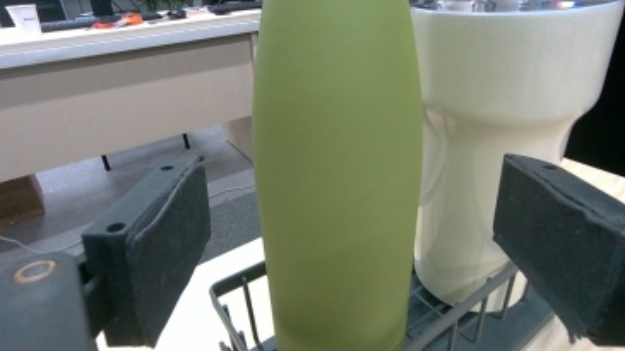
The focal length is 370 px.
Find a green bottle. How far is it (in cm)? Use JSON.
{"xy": [338, 107], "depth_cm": 11.2}
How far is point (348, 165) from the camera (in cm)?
11.8
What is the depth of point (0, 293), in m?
0.06
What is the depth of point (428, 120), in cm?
20.3
